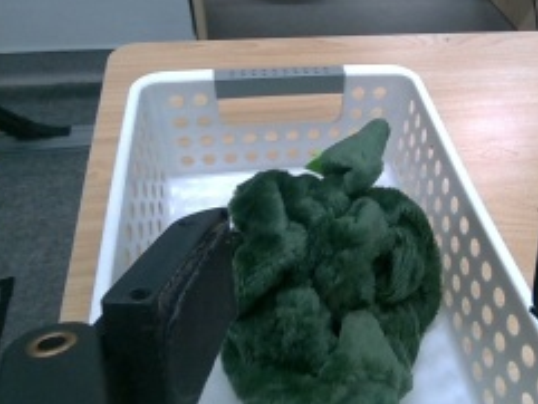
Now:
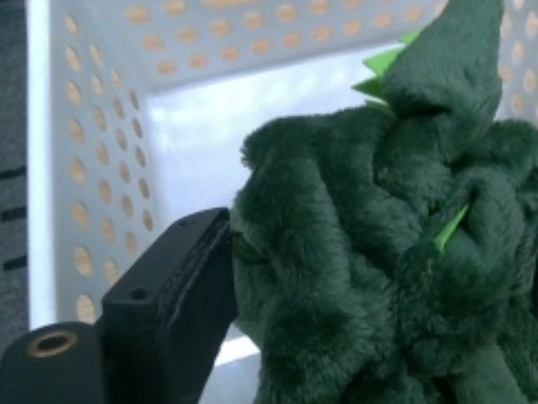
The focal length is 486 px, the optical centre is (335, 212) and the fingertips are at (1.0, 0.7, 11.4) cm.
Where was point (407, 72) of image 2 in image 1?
[333, 152]
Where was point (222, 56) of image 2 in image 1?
[225, 158]
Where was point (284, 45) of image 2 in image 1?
[266, 157]
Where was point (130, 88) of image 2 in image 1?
[162, 169]
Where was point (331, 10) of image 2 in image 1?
[300, 139]
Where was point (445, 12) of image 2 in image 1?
[359, 131]
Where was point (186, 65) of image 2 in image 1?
[200, 161]
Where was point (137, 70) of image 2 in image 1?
[168, 159]
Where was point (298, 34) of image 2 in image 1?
[276, 151]
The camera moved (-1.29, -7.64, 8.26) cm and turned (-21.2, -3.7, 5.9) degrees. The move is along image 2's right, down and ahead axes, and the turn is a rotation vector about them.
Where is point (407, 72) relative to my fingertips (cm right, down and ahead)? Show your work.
Match in image 1: (333, 152)
Lens distortion: small
Without the rotation = (333, 152) rotated by (21.2, 3.7, -5.9) degrees = (349, -50)
Disparity in y = -50 - 72 = -122 px
Pixels from centre = -50 - 212 = -262 px
Depth = (focal length * move down - pixels from centre * move ahead) / disparity = (486 * (-7.64) - (-262) * 8.26) / (-122) = (-3713.04 - (-2164.12)) / (-122) = -1548.92 / (-122) = 12.7 cm
Right of the camera = (x - centre x) * depth / focal length = (407 - 335) * 12.7 / 486 = 1.9 cm
Down from the camera = (y - centre y) * depth / focal length = (72 - 212) * 12.7 / 486 = -3.7 cm
Offset = (right, down, depth) - fingertips = (1.9, -3.7, 12.7) - (1.0, 0.7, 11.4) = (0.9, -4.4, 1.3) cm
Between the fingers? no
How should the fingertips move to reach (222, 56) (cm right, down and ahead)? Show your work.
Match in image 1: (225, 158)
Lens distortion: small
Without the rotation = (225, 158) rotated by (21.2, 3.7, -5.9) degrees = (232, -27)
Disparity in y = -27 - 56 = -83 px
Pixels from centre = -27 - 212 = -239 px
Depth = (focal length * move down - pixels from centre * move ahead) / disparity = (486 * (-7.64) - (-239) * 8.26) / (-83) = (-3713.04 - (-1974.14)) / (-83) = -1738.9 / (-83) = 21.0 cm
Right of the camera = (x - centre x) * depth / focal length = (222 - 335) * 21.0 / 486 = -4.9 cm
Down from the camera = (y - centre y) * depth / focal length = (56 - 212) * 21.0 / 486 = -6.7 cm
Offset = (right, down, depth) - fingertips = (-4.9, -6.7, 21.0) - (1.0, 0.7, 11.4) = (-5.9, -7.4, 9.6) cm
Between the fingers? no
